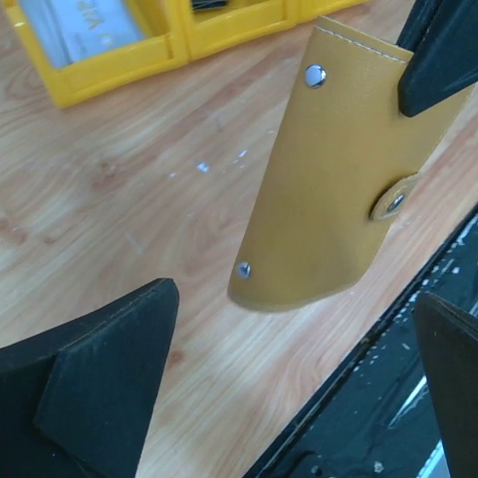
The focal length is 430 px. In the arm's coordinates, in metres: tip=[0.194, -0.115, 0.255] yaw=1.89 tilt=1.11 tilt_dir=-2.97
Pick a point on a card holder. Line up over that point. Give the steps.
Card holder: at (347, 188)
Where the gripper would land: (278, 299)
Offset right in the image ≈ 0.014 m
Offset up in the image ≈ 0.035 m
Image right, in the arm's axes = (cos(yaw), sin(yaw)) = (cos(1.89), sin(1.89)) = (-0.314, 0.949)
Image up, in the arm's axes = (-sin(yaw), cos(yaw)) = (-0.949, -0.314)
Move = offset right × image right + offset up × image up = 0.014 × (-0.314, 0.949) + 0.035 × (-0.949, -0.314) = (-0.038, 0.002) m
New position = tip + move = (0.194, -0.115) + (-0.038, 0.002) = (0.156, -0.113) m
Distance to move = √((-0.038)² + 0.002²) = 0.038 m
Already lined up (within 0.02 m)? 0.038 ≥ 0.02, so no
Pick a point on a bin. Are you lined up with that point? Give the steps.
Bin: at (110, 61)
Where the gripper would land: (278, 299)
Offset right in the image ≈ -0.097 m
Offset up in the image ≈ 0.201 m
Image right, in the arm's axes = (cos(yaw), sin(yaw)) = (cos(1.89), sin(1.89)) = (-0.314, 0.949)
Image up, in the arm's axes = (-sin(yaw), cos(yaw)) = (-0.949, -0.314)
Move = offset right × image right + offset up × image up = -0.097 × (-0.314, 0.949) + 0.201 × (-0.949, -0.314) = (-0.160, -0.155) m
New position = tip + move = (0.194, -0.115) + (-0.160, -0.155) = (0.034, -0.270) m
Distance to move = √((-0.160)² + (-0.155)²) = 0.223 m
Lined up (within 0.02 m)? 0.223 ≥ 0.02, so no
